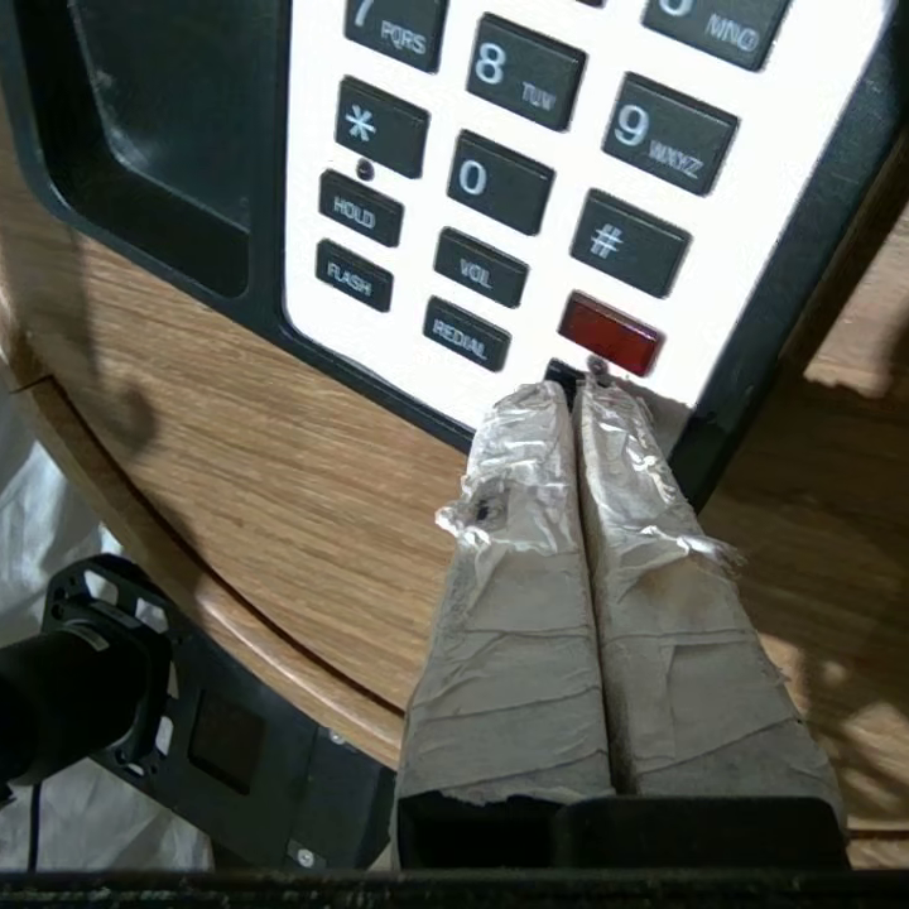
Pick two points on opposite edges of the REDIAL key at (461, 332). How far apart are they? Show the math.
Actual size: about 1.4 cm
Opposite edges: (427, 314), (505, 355)
Size in pixels = sqrt((505 - 427)^2 + (355 - 314)^2) = 88 px
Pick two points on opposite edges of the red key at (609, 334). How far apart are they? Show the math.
Actual size: about 1.4 cm
Opposite edges: (564, 312), (656, 358)
Size in pixels = sqrt((656 - 564)^2 + (358 - 312)^2) = 103 px
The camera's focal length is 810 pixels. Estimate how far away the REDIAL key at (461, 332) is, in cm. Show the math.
Depth = focal length * actual size / size in pixels = 810 * 1.4 / 88 = 12.9 cm
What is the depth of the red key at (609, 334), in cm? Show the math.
Depth = focal length * actual size / size in pixels = 810 * 1.4 / 103 = 11.0 cm
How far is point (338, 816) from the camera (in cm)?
47.6
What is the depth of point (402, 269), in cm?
12.6
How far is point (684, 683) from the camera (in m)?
0.07
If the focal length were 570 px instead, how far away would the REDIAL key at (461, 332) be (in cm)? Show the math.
Depth = focal length * actual size / size in pixels = 570 * 1.4 / 88 = 9.1 cm
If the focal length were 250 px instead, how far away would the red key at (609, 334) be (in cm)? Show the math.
Depth = focal length * actual size / size in pixels = 250 * 1.4 / 103 = 3.4 cm
